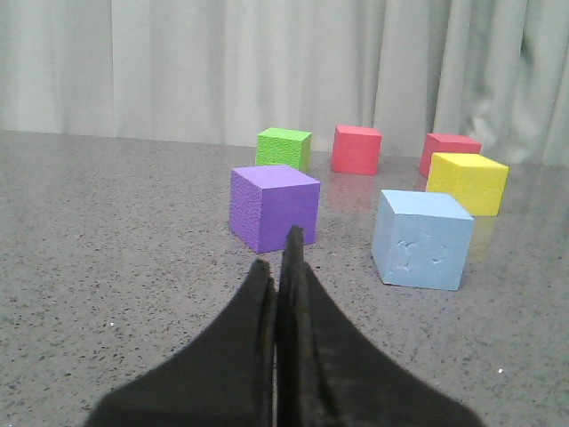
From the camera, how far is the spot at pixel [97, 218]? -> roughly 0.414 metres
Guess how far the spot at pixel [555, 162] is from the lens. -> roughly 0.820 metres
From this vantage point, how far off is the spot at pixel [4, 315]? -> roughly 0.266 metres
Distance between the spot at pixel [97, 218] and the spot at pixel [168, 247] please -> roughly 0.093 metres
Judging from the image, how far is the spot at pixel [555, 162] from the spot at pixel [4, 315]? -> roughly 0.881 metres
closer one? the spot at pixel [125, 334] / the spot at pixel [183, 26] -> the spot at pixel [125, 334]
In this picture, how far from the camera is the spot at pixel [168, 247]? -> roughly 0.369 metres
